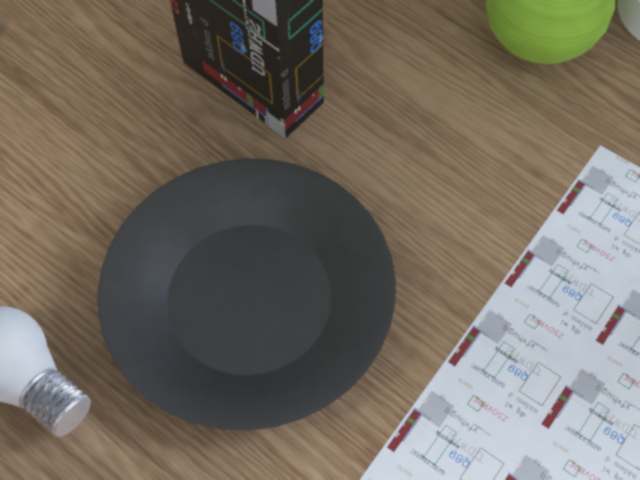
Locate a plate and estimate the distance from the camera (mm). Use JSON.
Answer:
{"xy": [246, 294], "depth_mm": 549}

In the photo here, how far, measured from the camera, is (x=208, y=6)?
0.55m

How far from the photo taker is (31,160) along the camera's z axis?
1.955 feet

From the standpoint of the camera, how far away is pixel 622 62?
62.6 centimetres

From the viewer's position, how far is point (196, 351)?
53.3 cm

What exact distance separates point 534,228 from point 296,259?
0.14 metres

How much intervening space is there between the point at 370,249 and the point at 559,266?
0.364 ft

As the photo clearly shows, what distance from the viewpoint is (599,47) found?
63.2 cm

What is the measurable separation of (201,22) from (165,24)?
86mm

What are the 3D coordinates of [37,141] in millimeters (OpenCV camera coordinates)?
(-176, -61, 602)

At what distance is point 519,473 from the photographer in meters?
0.50

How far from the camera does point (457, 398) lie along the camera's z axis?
52.3cm

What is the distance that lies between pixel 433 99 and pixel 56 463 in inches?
12.32

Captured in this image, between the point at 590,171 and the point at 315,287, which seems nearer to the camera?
the point at 315,287

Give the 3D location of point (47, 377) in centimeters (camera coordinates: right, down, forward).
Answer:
(-13.9, 7.0, 49.5)

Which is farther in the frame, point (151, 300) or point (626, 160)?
point (626, 160)

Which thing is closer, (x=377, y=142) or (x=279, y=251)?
(x=279, y=251)

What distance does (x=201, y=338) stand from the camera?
53.7 cm
